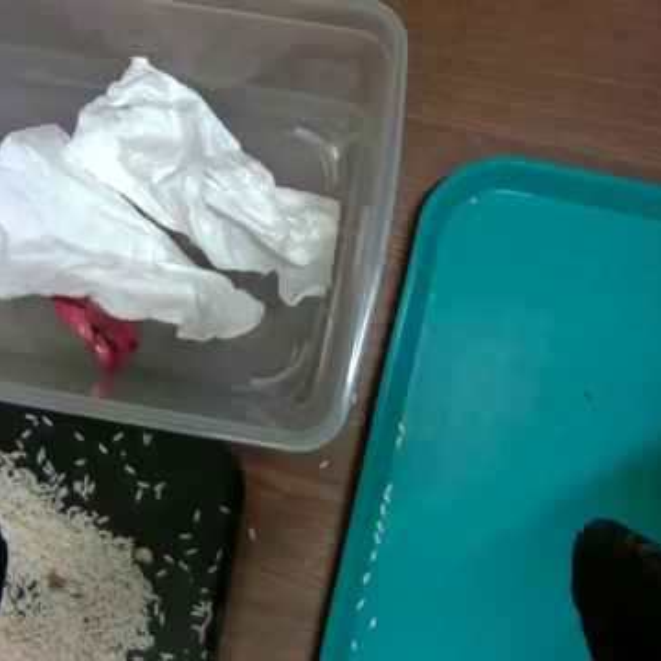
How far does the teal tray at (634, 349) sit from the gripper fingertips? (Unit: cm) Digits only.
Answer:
29.8
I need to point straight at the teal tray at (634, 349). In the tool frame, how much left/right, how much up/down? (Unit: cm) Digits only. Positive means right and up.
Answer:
[18.8, -7.9]
